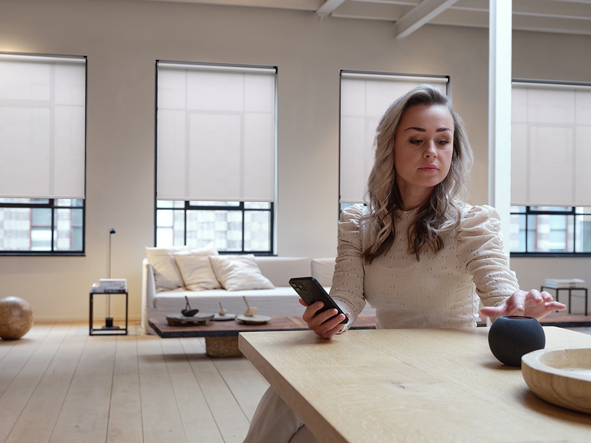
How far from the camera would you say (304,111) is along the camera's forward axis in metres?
7.45

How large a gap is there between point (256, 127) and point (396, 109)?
18.8 ft

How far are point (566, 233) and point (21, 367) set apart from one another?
22.6 ft

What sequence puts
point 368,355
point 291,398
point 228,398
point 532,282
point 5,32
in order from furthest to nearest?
point 532,282
point 5,32
point 228,398
point 368,355
point 291,398

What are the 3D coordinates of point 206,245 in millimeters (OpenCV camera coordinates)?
(-1017, 276, 7167)

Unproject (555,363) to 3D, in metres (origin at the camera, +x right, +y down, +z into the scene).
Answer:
(0.43, 0.23, 1.04)

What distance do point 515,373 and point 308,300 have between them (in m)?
0.52

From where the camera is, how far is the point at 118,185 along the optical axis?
7.02 meters

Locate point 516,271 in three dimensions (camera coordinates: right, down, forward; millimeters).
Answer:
(2825, 634, 8016)

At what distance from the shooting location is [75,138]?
7007mm

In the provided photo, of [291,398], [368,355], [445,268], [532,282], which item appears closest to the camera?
[291,398]

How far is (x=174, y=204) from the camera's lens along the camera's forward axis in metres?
7.34

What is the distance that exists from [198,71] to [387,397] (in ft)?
22.3

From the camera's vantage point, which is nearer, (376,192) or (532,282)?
(376,192)

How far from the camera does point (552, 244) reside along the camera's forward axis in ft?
27.5

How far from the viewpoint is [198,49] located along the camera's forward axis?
7.20 m

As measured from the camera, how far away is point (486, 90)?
7958 mm

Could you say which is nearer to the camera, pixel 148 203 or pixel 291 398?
pixel 291 398

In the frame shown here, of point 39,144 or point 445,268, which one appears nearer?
point 445,268

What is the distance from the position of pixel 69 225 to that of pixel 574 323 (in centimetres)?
533

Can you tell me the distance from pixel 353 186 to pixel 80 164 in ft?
10.5

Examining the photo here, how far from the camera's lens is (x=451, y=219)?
1.77 m

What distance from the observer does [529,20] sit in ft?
25.7
